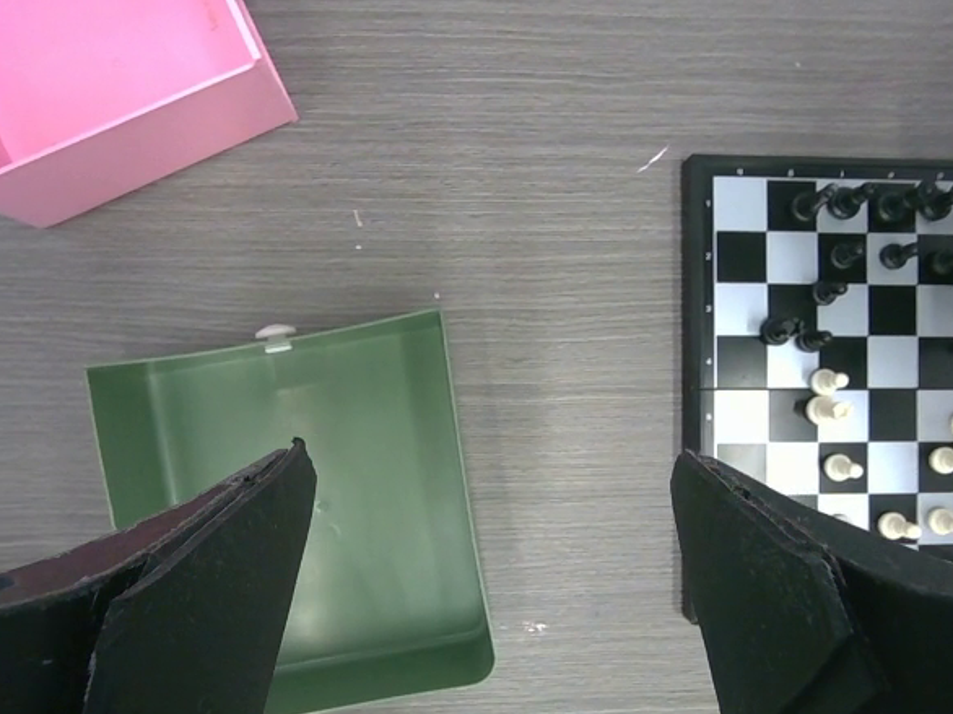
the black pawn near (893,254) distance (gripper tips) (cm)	34
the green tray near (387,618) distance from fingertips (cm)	27
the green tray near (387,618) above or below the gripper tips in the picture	below
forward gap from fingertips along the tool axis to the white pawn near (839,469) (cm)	12
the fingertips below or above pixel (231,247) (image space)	below
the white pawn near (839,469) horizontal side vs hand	right
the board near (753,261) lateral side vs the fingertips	right
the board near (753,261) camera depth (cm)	38
